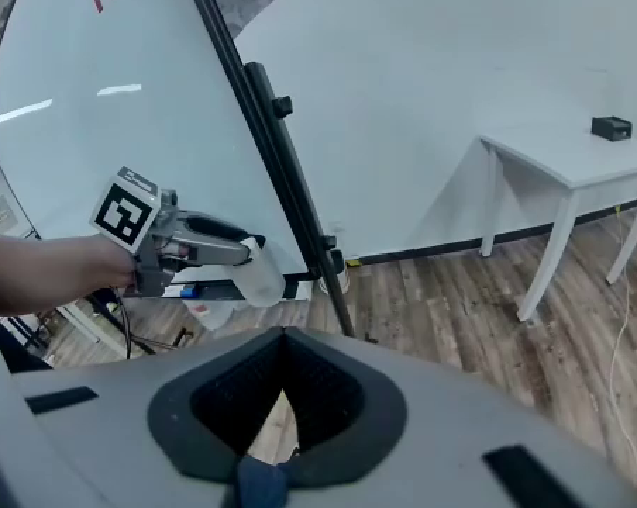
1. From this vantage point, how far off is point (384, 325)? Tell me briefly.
About 118.7 cm from the camera.
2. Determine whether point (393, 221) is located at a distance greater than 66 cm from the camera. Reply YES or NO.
YES.
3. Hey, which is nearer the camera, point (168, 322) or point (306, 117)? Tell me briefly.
I'd say point (306, 117).
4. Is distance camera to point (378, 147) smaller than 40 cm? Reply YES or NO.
NO.
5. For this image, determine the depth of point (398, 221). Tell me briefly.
Point (398, 221) sits about 130.1 cm away.
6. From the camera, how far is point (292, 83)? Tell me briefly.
Looks like 82.4 cm.
